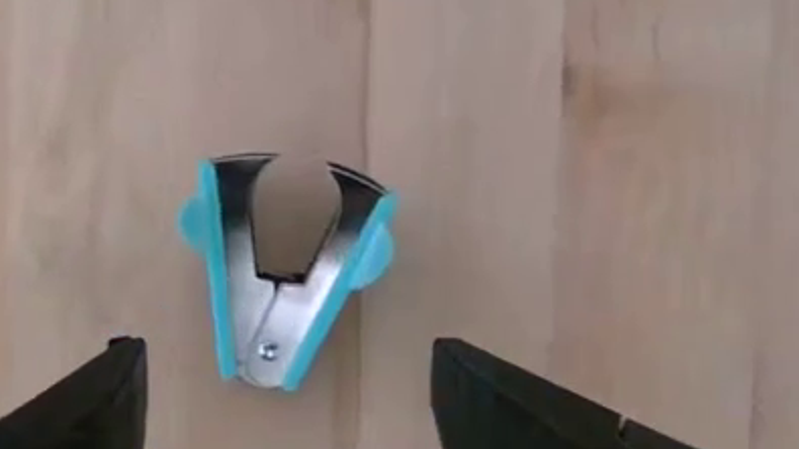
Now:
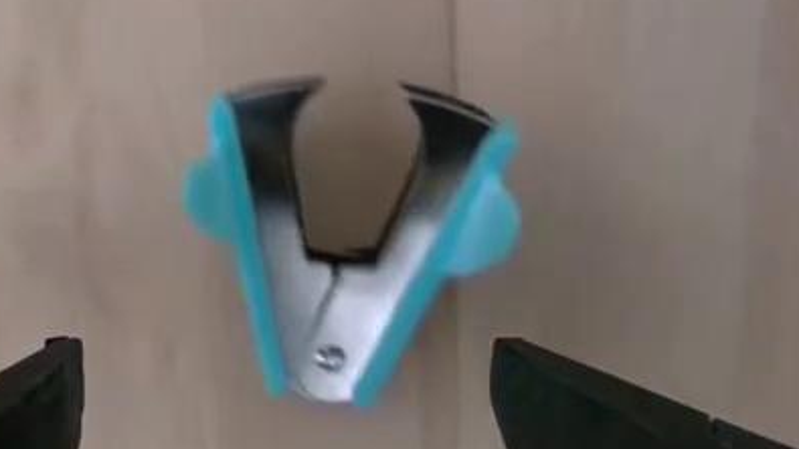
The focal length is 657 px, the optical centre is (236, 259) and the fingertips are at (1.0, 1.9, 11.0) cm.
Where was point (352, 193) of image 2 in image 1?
[289, 235]
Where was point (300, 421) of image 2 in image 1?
[242, 403]
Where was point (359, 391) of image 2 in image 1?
[287, 378]
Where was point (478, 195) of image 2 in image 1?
[373, 235]
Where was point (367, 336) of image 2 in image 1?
[296, 335]
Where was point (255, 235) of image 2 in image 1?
[223, 258]
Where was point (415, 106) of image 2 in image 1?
[336, 176]
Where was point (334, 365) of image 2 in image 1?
[272, 357]
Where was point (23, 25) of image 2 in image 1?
[63, 99]
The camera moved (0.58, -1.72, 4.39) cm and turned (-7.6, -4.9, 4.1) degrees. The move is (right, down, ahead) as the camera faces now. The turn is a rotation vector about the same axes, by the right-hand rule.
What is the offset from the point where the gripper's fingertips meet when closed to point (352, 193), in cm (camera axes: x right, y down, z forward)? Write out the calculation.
Same point in image 1: (289, 235)
Lens distortion: small
Corrected for the turn = (289, 235) rotated by (7.6, 4.9, -4.1) degrees = (342, 140)
Disparity in y = 140 - 193 = -53 px
Pixels from centre = 140 - 259 = -119 px
Depth = (focal length * move down - pixels from centre * move ahead) / disparity = (657 * (-1.72) - (-119) * 4.39) / (-53) = (-1130.04 - (-522.41)) / (-53) = -607.63 / (-53) = 11.5 cm
Right of the camera = (x - centre x) * depth / focal length = (352 - 236) * 11.5 / 657 = 2.0 cm
Down from the camera = (y - centre y) * depth / focal length = (193 - 259) * 11.5 / 657 = -1.2 cm
Offset = (right, down, depth) - fingertips = (2.0, -1.2, 11.5) - (1.0, 1.9, 11.0) = (1.0, -3.1, 0.5) cm
Between the fingers? no
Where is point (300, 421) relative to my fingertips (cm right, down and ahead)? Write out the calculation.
Same point in image 1: (242, 403)
Lens distortion: small
Corrected for the turn = (242, 403) rotated by (7.6, 4.9, -4.1) degrees = (305, 311)
Disparity in y = 311 - 421 = -110 px
Pixels from centre = 311 - 259 = 52 px
Depth = (focal length * move down - pixels from centre * move ahead) / disparity = (657 * (-1.72) - 52 * 4.39) / (-110) = (-1130.04 - 228.28) / (-110) = -1358.32 / (-110) = 12.3 cm
Right of the camera = (x - centre x) * depth / focal length = (300 - 236) * 12.3 / 657 = 1.2 cm
Down from the camera = (y - centre y) * depth / focal length = (421 - 259) * 12.3 / 657 = 3.0 cm
Offset = (right, down, depth) - fingertips = (1.2, 3.0, 12.3) - (1.0, 1.9, 11.0) = (0.2, 1.1, 1.3) cm
Between the fingers? maybe
